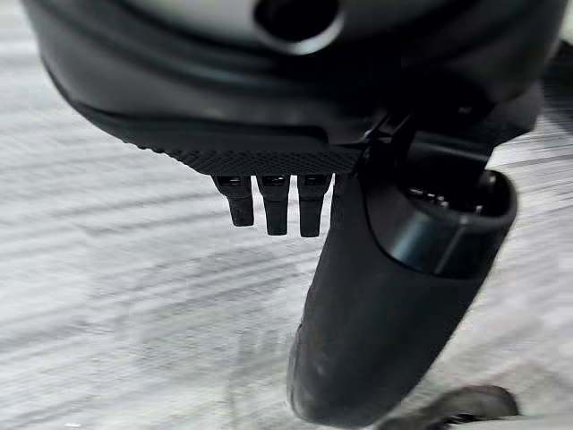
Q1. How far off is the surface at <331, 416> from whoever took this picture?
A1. roughly 4 inches

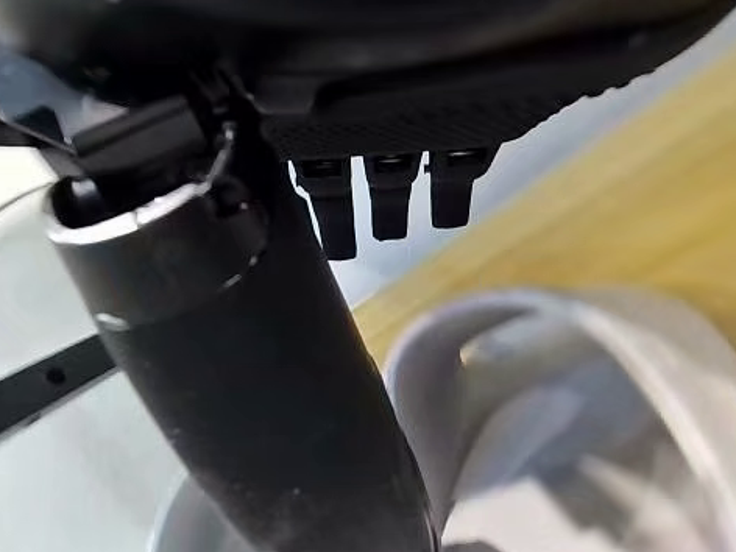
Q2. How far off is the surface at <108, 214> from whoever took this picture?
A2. roughly 2 inches

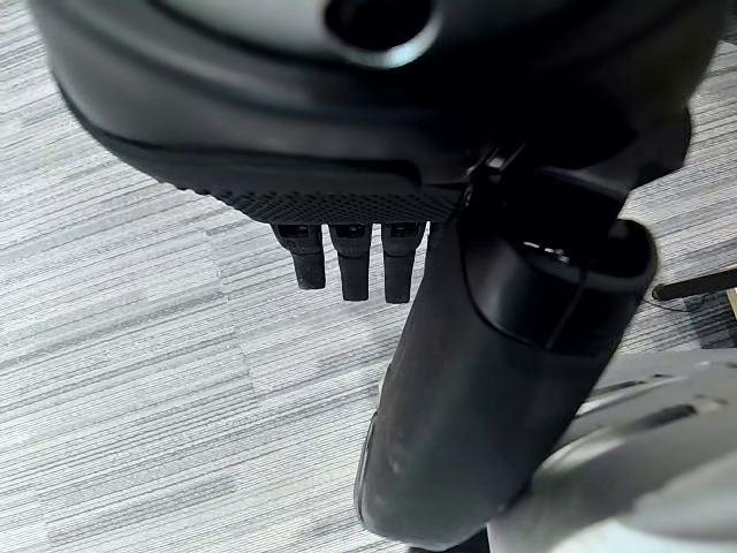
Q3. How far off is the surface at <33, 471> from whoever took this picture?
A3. roughly 21 inches

